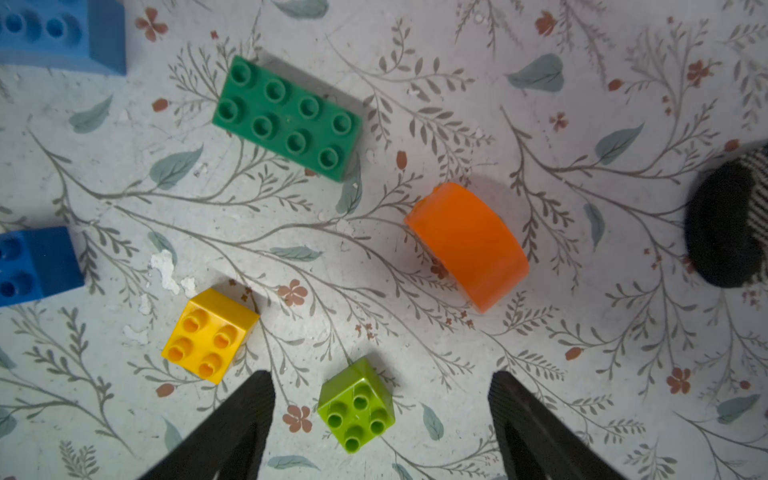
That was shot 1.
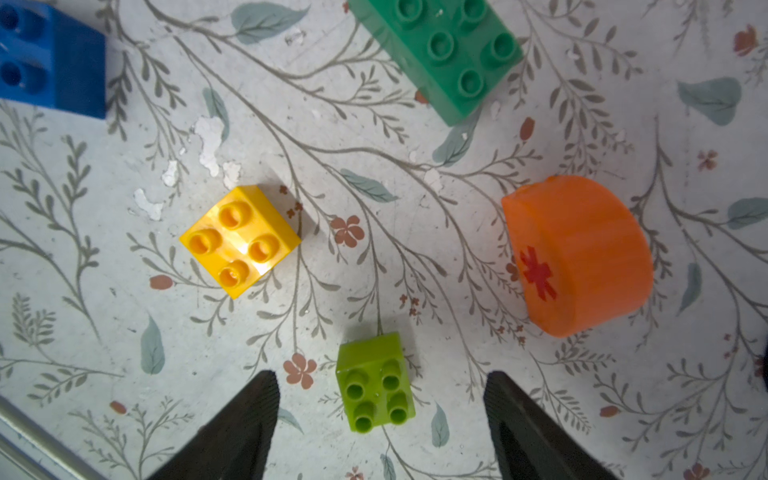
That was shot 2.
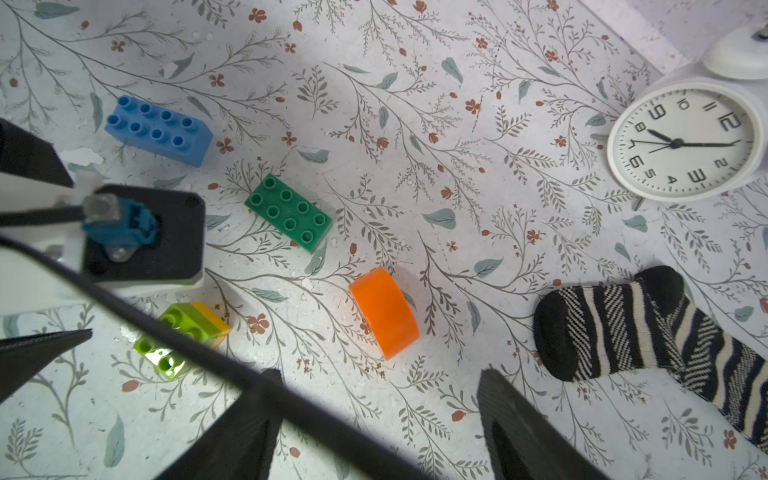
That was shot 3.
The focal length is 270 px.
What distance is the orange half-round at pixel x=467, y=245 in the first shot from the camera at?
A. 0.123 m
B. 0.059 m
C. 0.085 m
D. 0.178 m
A
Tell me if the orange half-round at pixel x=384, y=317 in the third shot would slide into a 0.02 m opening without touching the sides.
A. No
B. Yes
A
